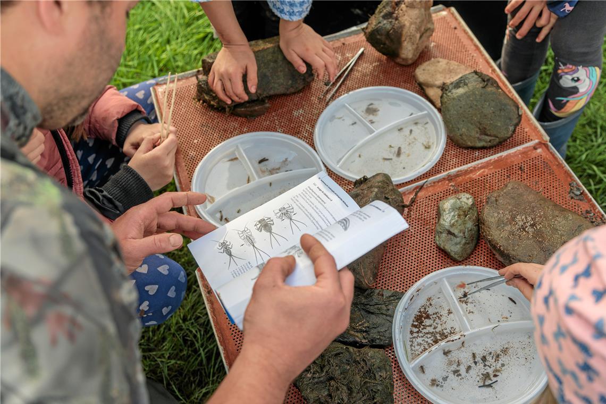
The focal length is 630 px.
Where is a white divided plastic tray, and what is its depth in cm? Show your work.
Position in the image: (380, 134)
Opposite edges: (314, 134), (445, 134)
Apparent span = 445 - 314 = 131 px
Physical span ≈ 20.0 cm
Depth = focal length × physical span / apparent span = 630 × 20.0 / 131 = 96.2 cm
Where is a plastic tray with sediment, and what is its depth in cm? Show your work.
Position in the image: (251, 173)
Opposite edges: (196, 205), (312, 149)
Apparent span = √((312 - 196)² + (205 - 149)²) = 129 px
Physical span ≈ 19.3 cm
Depth = focal length × physical span / apparent span = 630 × 19.3 / 129 = 94.3 cm
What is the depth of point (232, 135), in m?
0.972
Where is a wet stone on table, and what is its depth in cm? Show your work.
Position in the image: (267, 78)
Opposite edges: (196, 98), (309, 65)
Apparent span = √((309 - 196)² + (98 - 65)²) = 118 px
Physical span ≈ 18.3 cm
Depth = focal length × physical span / apparent span = 630 × 18.3 / 118 = 97.7 cm
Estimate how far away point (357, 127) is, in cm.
97.1
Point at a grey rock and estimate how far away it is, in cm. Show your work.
Position in the image: (363, 199)
Opposite edges: (364, 287), (380, 173)
Apparent span = √((380 - 364)² + (287 - 173)²) = 115 px
Physical span ≈ 15.3 cm
Depth = focal length × physical span / apparent span = 630 × 15.3 / 115 = 83.8 cm
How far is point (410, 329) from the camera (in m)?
0.788
